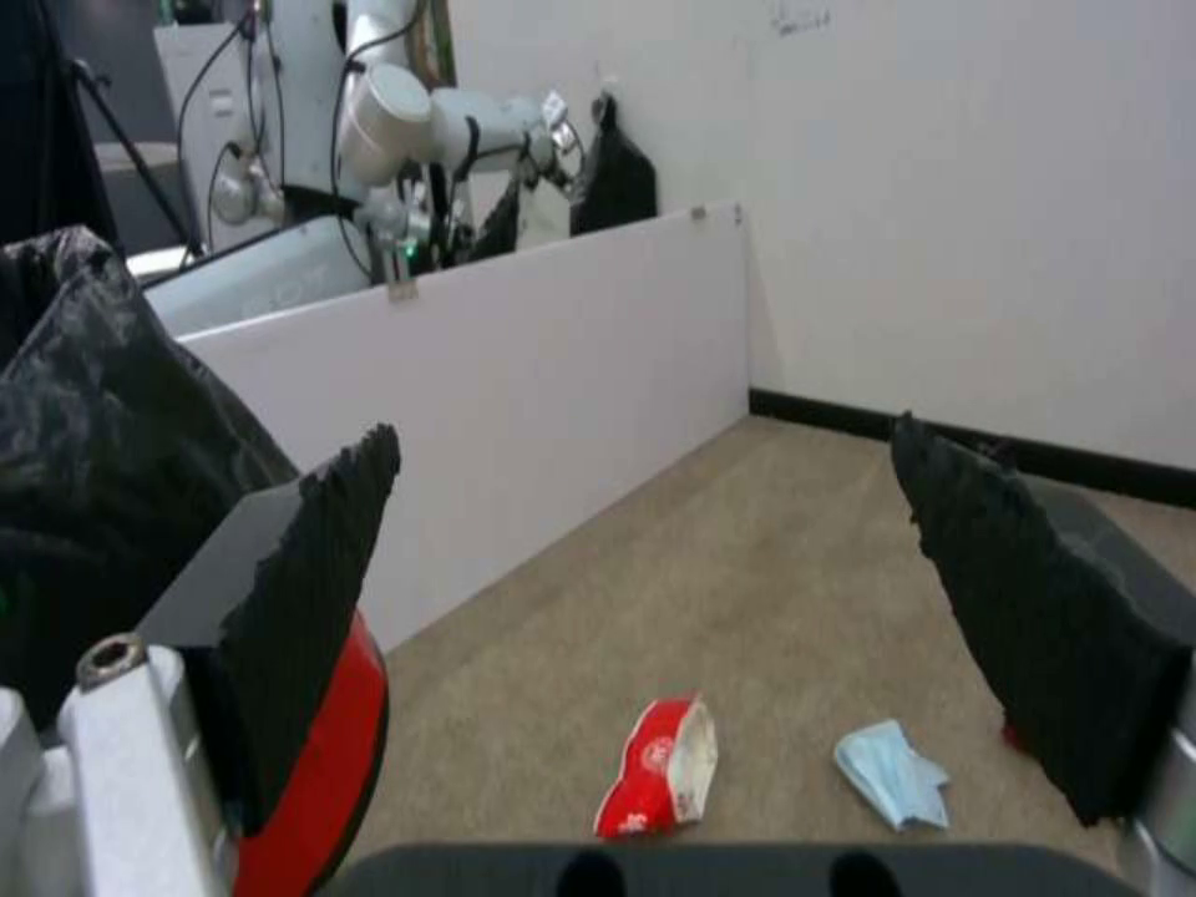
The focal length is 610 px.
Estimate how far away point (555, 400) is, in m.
1.076
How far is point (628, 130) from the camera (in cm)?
163.8
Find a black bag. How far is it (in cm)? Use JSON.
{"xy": [617, 182], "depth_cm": 162.8}
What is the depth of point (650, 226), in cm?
120.5
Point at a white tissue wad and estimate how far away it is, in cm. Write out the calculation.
Pixel: (878, 761)
Edges: (872, 804), (921, 756)
Span in pixels = sqrt((921 - 872)^2 + (804 - 756)^2) = 69 px
True span ≈ 7.4 cm
Distance from the camera = focal length * true span / span in pixels = 610 * 7.4 / 69 = 65.4 cm
